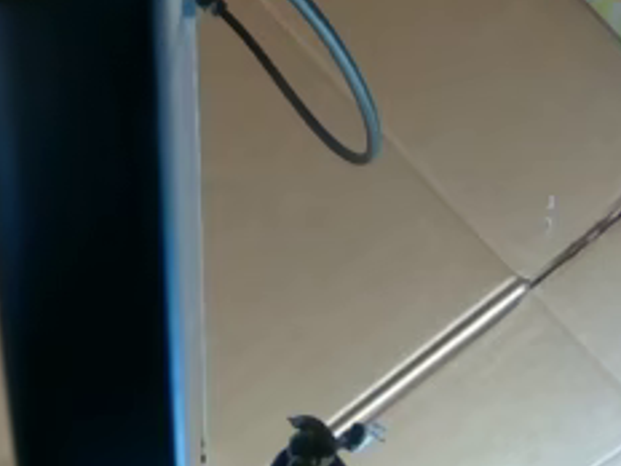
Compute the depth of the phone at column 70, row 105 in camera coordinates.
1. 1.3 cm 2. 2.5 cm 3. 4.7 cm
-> 3.
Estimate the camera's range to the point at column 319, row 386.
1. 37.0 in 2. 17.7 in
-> 1.
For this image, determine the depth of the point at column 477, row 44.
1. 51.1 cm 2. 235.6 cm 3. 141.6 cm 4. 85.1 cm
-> 4.
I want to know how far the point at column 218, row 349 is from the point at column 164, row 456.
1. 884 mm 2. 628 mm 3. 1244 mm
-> 1.
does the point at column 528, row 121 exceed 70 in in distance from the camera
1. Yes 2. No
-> 2.
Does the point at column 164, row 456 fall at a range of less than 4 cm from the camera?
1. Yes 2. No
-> 2.
